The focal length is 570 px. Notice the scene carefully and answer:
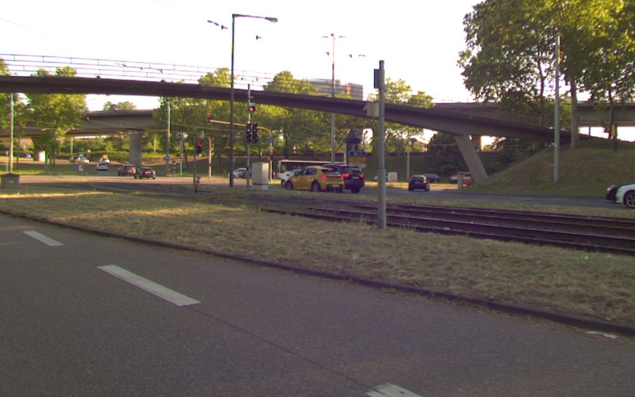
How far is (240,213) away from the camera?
14506mm

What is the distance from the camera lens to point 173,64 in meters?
36.5

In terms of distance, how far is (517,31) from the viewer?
129 feet

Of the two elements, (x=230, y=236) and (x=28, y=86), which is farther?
(x=28, y=86)

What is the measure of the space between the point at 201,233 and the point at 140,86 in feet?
93.7

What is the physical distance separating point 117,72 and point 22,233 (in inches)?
984

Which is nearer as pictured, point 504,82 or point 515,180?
point 515,180

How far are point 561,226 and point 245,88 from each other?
2954 centimetres

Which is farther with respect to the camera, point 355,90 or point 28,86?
point 355,90

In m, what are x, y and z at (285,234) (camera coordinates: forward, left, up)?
(10.07, 0.56, -0.60)

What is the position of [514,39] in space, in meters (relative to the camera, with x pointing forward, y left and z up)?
(41.05, -14.73, 11.54)

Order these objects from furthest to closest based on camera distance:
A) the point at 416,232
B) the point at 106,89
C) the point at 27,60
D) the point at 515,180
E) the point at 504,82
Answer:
1. the point at 504,82
2. the point at 515,180
3. the point at 106,89
4. the point at 27,60
5. the point at 416,232

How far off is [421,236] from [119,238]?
5.78 m

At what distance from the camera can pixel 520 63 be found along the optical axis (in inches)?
2195

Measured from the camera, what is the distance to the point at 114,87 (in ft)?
120

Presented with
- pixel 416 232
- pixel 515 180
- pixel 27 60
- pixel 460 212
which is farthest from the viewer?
pixel 515 180

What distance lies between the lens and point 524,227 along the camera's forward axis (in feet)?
38.5

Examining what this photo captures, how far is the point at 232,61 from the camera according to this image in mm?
32682

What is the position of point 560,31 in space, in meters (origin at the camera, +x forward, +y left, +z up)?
(45.74, -20.31, 13.59)

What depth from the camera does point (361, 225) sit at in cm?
1110

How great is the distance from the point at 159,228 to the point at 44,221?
5022 mm

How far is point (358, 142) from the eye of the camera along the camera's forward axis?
5120 centimetres

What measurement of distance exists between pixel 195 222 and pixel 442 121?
35.3 meters
